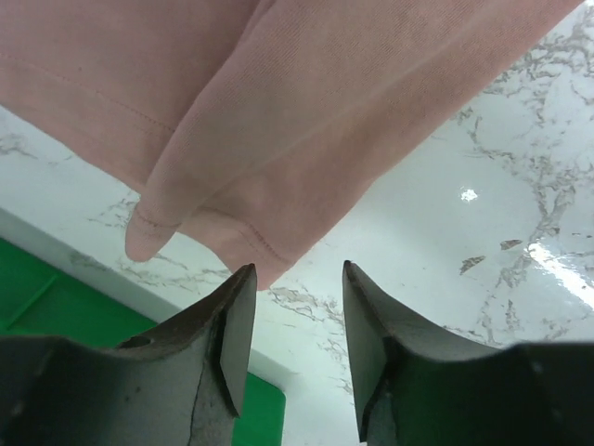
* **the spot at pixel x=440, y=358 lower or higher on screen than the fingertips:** lower
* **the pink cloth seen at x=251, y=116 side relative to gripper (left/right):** left
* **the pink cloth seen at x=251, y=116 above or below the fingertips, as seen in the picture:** above
